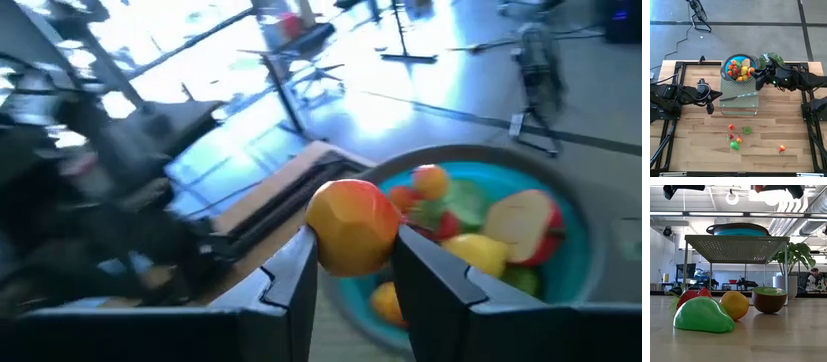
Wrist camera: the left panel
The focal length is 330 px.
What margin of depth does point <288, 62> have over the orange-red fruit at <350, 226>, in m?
Roughly 3.47 m farther from the camera.
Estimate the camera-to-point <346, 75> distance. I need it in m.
The depth is 3.51 m.
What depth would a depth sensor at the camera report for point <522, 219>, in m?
Point <522, 219> sits about 0.24 m away.
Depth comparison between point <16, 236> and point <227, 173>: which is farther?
That's point <227, 173>.
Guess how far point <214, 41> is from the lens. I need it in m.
Roughly 3.38 m from the viewpoint.
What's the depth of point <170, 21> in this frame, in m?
Point <170, 21> sits about 3.13 m away.
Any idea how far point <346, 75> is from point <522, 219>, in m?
I'd say 3.48 m.
